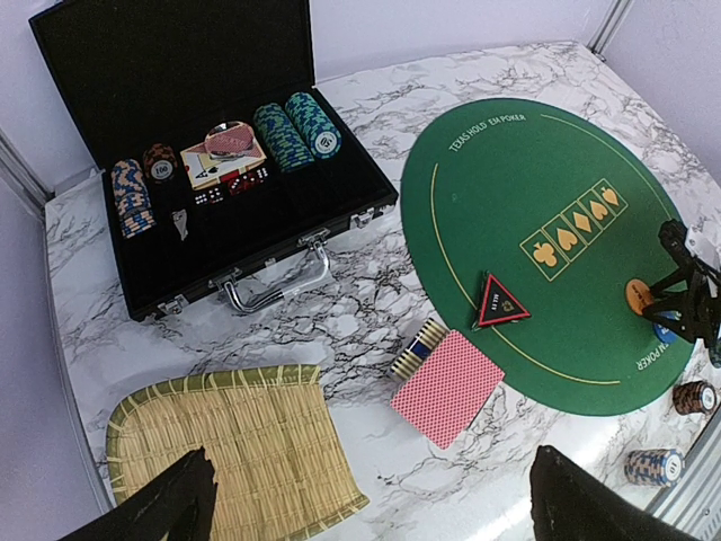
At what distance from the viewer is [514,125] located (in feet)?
1.665

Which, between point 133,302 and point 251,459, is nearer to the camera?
point 251,459

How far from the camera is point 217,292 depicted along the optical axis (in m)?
0.362

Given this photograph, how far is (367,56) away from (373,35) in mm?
39

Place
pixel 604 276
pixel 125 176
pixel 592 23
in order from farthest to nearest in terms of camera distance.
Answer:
pixel 592 23
pixel 604 276
pixel 125 176

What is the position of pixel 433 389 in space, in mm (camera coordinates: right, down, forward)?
(55, 93, 307)

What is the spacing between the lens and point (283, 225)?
38.1 centimetres

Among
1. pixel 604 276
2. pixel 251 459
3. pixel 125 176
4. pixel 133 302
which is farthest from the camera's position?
pixel 604 276

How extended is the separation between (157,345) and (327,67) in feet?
1.460

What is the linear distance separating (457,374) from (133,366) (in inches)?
12.16

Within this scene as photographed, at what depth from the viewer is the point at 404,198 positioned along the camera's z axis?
16.81 inches

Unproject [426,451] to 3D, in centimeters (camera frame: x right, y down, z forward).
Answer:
(5.3, 15.7, 31.7)

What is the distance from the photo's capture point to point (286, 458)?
289mm

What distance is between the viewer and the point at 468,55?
0.584m

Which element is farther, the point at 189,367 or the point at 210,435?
the point at 189,367

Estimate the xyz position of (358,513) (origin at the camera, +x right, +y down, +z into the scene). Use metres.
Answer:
(-0.007, 0.205, 0.289)

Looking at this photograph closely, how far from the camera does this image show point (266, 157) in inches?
15.99

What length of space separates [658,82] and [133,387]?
112.3 cm

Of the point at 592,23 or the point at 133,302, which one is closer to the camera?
the point at 133,302

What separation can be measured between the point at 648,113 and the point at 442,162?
568 mm

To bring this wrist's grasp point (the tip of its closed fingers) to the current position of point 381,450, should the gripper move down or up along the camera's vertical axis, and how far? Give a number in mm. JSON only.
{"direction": "down", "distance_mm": 100}

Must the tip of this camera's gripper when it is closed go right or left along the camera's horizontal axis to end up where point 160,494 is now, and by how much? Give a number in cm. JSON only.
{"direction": "left", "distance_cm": 4.8}

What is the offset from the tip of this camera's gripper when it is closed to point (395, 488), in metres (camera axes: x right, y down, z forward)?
(0.024, 0.133, 0.208)

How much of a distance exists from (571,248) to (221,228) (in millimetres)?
407

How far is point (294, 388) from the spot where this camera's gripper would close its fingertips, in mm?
222

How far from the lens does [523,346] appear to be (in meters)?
0.365

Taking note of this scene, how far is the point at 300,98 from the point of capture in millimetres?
428
